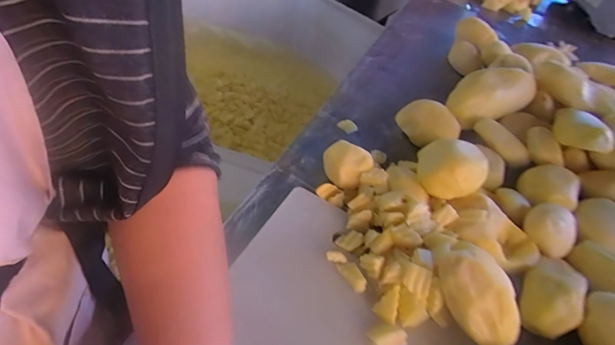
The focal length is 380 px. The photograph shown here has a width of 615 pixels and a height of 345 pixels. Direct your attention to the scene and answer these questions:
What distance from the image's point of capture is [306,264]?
38.5cm

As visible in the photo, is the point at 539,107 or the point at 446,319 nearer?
the point at 446,319

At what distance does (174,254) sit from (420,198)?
26.9 cm

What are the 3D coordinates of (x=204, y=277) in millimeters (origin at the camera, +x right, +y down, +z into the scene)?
(-66, 67, 241)

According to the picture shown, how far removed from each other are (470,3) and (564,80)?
0.478 m

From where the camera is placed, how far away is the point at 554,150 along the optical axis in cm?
49.6

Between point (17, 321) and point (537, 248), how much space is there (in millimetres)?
469

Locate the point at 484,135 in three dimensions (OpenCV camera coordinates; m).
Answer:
(0.242, -0.050, 0.514)

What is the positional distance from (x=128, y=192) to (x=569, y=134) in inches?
20.79

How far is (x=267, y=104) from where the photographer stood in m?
1.095

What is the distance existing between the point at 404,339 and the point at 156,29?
0.319m

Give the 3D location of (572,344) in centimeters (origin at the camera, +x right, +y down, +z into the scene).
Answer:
(26.1, 17.0, 37.0)

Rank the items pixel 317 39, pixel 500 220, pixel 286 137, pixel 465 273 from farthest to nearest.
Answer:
pixel 317 39
pixel 286 137
pixel 500 220
pixel 465 273

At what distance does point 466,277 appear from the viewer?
33.2cm

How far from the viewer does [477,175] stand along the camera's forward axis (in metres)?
0.410

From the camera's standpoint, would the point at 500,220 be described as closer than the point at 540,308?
No

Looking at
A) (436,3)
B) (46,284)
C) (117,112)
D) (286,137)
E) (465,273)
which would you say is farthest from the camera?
(286,137)

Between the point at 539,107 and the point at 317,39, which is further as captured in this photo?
the point at 317,39

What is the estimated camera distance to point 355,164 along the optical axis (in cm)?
44.3

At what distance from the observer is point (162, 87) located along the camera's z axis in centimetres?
17.1

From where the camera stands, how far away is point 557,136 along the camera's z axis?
50.6cm

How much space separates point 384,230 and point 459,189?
0.093 m

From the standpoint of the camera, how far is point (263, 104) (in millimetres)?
1087
